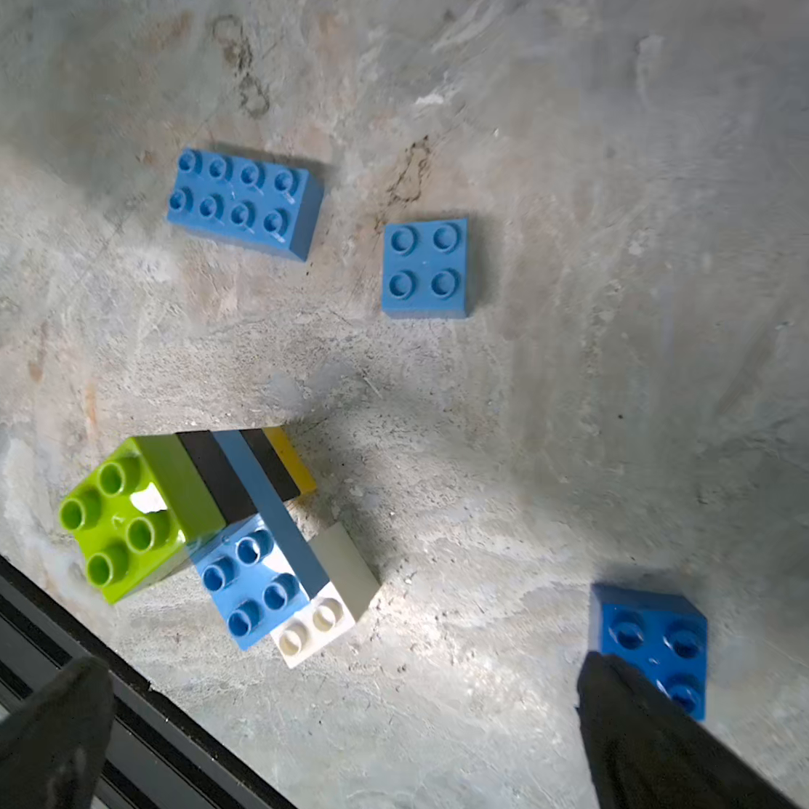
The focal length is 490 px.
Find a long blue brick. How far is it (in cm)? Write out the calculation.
Location: (262, 493)
Endpoints: (226, 431), (320, 590)
Apparent size = sqrt((320 - 226)^2 + (590 - 431)^2) = 185 px
True size: about 6.0 cm
Depth = focal length * true size / apparent size = 490 * 6.0 / 185 = 15.9 cm
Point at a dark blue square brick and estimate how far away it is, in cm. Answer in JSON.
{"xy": [645, 627], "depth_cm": 16.5}
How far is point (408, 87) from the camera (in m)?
0.20
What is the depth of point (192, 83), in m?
0.23
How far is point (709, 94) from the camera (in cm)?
17.5
